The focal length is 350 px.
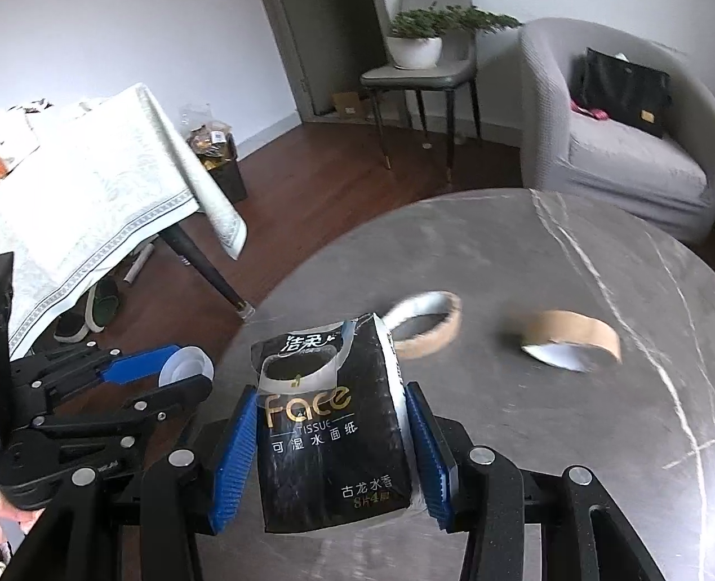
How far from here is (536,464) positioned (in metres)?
0.152

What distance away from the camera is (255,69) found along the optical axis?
5.926 ft

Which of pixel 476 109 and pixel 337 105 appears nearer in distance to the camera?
pixel 476 109

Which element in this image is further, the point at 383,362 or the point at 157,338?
the point at 157,338

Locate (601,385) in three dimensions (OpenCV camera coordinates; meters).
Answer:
(0.154, 0.057, 0.171)

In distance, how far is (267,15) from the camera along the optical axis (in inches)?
65.51

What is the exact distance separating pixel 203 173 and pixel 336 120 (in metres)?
1.766

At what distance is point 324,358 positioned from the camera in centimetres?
11.3

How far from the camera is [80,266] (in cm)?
48.5

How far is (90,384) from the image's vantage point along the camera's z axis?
172mm

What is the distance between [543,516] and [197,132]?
177.9 centimetres

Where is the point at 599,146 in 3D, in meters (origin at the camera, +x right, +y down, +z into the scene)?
(0.635, -0.373, 0.678)

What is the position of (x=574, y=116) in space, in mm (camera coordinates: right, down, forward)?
(652, -513, 783)

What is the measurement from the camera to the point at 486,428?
17.3 centimetres

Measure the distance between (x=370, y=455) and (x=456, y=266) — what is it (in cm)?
19.7

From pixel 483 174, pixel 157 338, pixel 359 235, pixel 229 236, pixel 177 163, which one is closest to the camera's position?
pixel 359 235

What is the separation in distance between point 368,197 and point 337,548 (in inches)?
51.13

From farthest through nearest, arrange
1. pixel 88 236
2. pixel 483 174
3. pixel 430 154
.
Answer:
pixel 430 154 → pixel 483 174 → pixel 88 236

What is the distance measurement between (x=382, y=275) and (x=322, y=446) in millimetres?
185

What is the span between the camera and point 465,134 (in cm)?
157.3

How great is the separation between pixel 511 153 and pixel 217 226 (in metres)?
1.343

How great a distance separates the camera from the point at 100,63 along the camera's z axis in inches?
42.44

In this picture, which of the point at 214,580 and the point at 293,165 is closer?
the point at 214,580
